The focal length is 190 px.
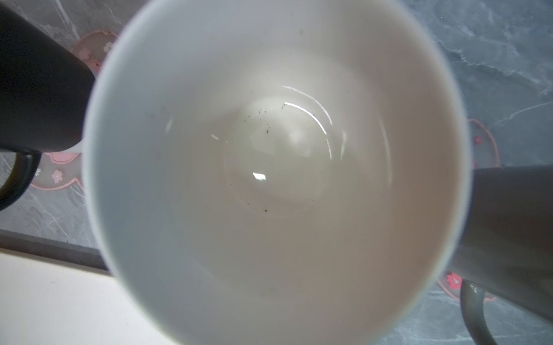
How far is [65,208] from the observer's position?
0.18 m

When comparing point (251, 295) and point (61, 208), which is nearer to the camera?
point (251, 295)

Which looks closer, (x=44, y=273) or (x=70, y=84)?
(x=70, y=84)

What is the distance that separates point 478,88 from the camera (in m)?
0.18

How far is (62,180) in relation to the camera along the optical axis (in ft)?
0.61

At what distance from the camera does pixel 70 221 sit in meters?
0.18

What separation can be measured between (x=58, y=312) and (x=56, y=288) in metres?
0.02

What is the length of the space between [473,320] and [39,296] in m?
0.36

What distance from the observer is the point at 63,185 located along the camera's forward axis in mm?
183

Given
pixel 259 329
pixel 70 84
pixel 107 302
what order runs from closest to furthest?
pixel 259 329
pixel 70 84
pixel 107 302

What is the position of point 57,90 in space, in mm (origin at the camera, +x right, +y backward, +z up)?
(-133, -121, 45)

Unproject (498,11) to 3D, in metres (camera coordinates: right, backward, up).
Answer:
(0.218, -0.185, 0.139)

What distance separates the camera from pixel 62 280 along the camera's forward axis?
17.8cm

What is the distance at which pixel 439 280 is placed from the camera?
174mm

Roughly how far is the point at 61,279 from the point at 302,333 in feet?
0.78

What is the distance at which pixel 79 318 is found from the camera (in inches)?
6.93

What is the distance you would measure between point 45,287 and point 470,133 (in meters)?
0.41
